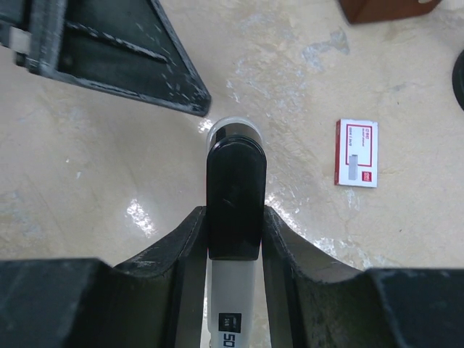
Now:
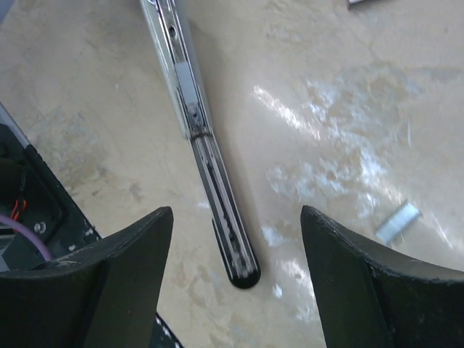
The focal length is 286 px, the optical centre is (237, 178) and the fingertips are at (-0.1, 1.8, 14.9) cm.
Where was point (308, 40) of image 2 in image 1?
[297, 200]
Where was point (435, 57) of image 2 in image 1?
[390, 250]
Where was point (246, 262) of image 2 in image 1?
out of view
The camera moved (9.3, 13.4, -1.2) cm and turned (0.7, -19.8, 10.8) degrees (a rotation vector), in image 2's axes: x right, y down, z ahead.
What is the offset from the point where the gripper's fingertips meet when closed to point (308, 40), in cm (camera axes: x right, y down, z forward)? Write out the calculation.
Same point in image 1: (297, 200)
Lens distortion: small
With the camera's turn undone = (297, 200) rotated by (-0.7, 19.8, -10.8) degrees = (417, 183)
Parallax in y = 183 - 40 = 143 px
Pixels from centre = 183 - 178 = 5 px
Depth = (focal length · move down - pixels from centre · move ahead) / parallax = (286 · 13.4 - 5 · (-1.2)) / 143 = (3832.4 - (-6)) / 143 = 3838.4 / 143 = 26.8 cm
Right of the camera = (x - centre x) · depth / focal length = (308 - 237) · 26.8 / 286 = 6.7 cm
Down from the camera = (y - centre y) · depth / focal length = (40 - 178) · 26.8 / 286 = -12.9 cm
From the fingertips = (right, down, depth) - fingertips = (6.7, -12.9, 26.8) - (-0.1, 1.8, 14.9) = (6.8, -14.7, 11.9) cm
Is that point where the fingertips would close? no
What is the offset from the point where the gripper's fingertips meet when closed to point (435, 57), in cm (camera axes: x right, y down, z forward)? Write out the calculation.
Same point in image 1: (390, 250)
Lens distortion: small
With the camera's turn undone = (390, 250) rotated by (-0.7, 19.8, -10.8) degrees = (571, 227)
Parallax in y = 227 - 57 = 170 px
Pixels from centre = 227 - 178 = 49 px
Depth = (focal length · move down - pixels from centre · move ahead) / parallax = (286 · 13.4 - 49 · (-1.2)) / 170 = (3832.4 - (-58.8)) / 170 = 3891.2 / 170 = 22.9 cm
Right of the camera ≈ 16.1 cm
Down from the camera ≈ -9.8 cm
From the fingertips = (right, down, depth) - fingertips = (16.1, -9.8, 22.9) - (-0.1, 1.8, 14.9) = (16.2, -11.6, 8.0) cm
Is that point where the fingertips would close? no
